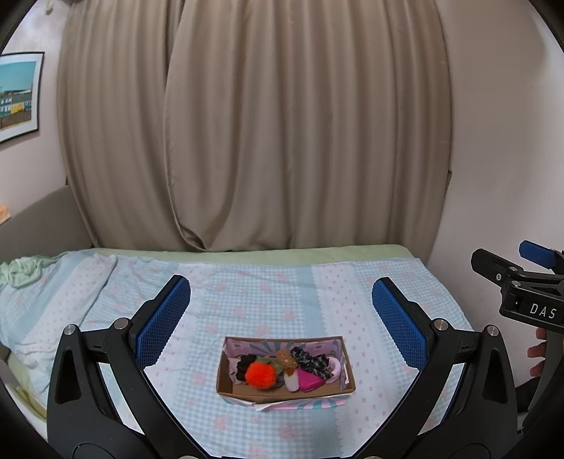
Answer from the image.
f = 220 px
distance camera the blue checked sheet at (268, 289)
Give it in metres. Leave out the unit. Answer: 0.82
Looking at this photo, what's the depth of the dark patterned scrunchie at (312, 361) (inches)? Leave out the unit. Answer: 18
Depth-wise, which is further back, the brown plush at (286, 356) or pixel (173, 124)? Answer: pixel (173, 124)
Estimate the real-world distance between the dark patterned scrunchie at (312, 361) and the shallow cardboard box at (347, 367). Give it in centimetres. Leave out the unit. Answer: 9
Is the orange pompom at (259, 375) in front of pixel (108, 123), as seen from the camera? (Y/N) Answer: Y
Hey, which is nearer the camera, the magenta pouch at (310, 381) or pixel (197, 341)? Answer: magenta pouch at (310, 381)
